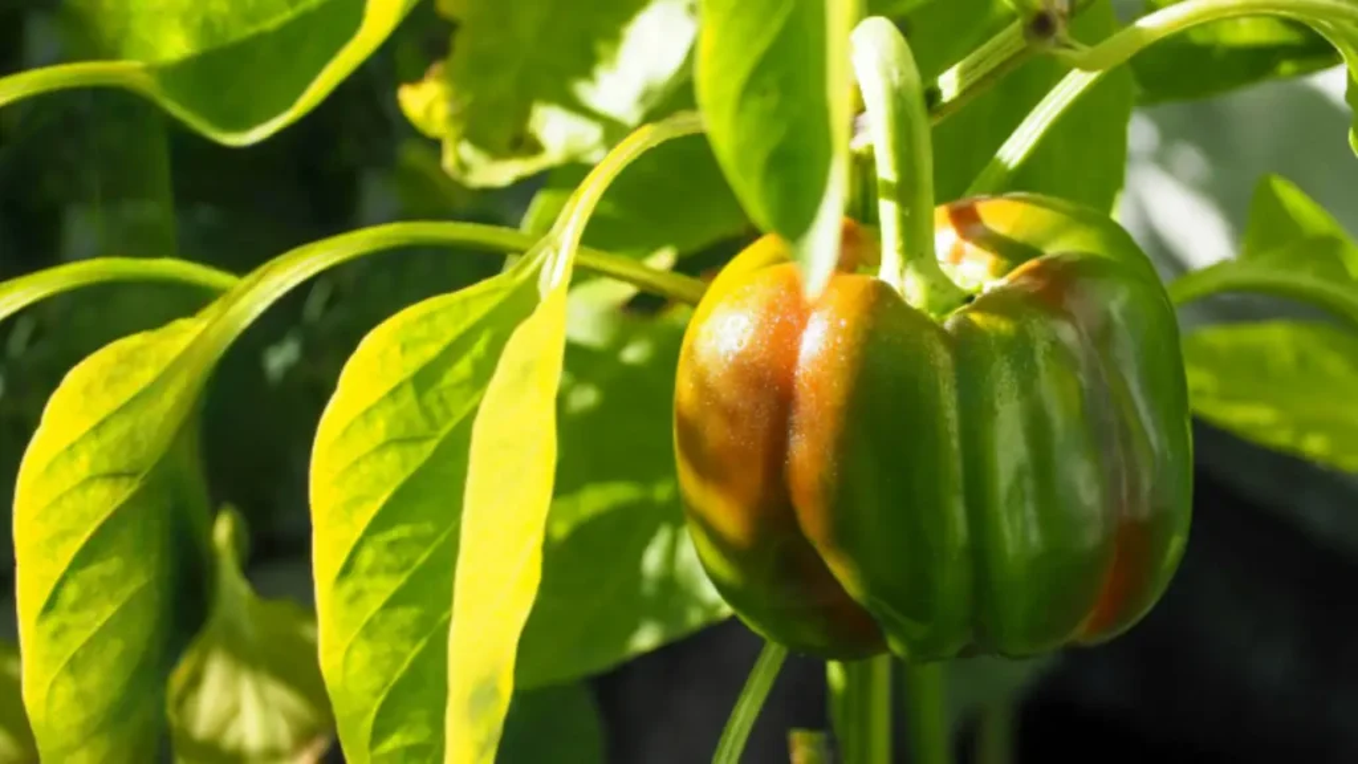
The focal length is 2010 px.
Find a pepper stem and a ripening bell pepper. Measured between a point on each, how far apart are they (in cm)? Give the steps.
Pepper stem: at (901, 166), depth ≈ 29.6 cm
Ripening bell pepper: at (939, 439), depth ≈ 30.0 cm
Difference in the image plane ≈ 4.1 cm
Depth difference = 30.0 − 29.6 = 0.4 cm
Total distance = √(difference in the image plane² + depth difference²) = √(4.1² + 0.4²) = 4.1 cm
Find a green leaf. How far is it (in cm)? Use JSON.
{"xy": [139, 508], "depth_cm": 34.1}
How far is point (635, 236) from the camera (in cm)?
40.7
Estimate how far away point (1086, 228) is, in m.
0.317
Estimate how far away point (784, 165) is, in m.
0.236
